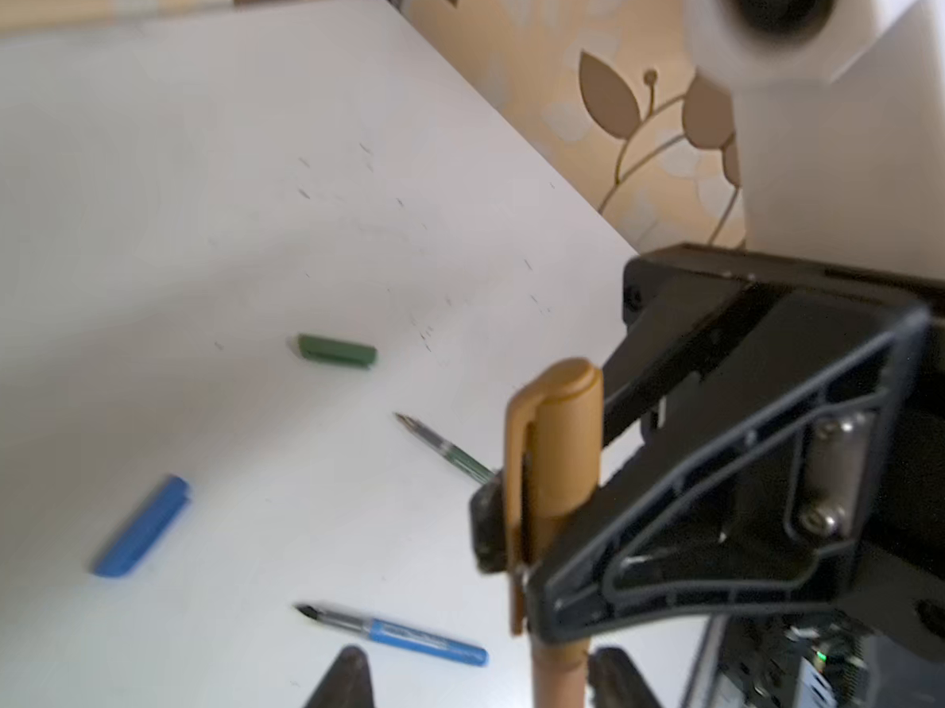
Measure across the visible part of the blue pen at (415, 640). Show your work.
True size: about 12.3 cm
Endpoints: (294, 607), (487, 660)
Apparent size = sqrt((487 - 294)^2 + (660 - 607)^2) = 200 px
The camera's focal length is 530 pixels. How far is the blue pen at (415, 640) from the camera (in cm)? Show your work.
Distance from the camera = focal length * true size / apparent size = 530 * 12.3 / 200 = 32.6 cm
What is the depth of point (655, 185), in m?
0.686
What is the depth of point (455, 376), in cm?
44.5
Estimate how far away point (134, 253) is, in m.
0.372
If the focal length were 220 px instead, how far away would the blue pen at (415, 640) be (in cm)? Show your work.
Distance from the camera = focal length * true size / apparent size = 220 * 12.3 / 200 = 13.5 cm
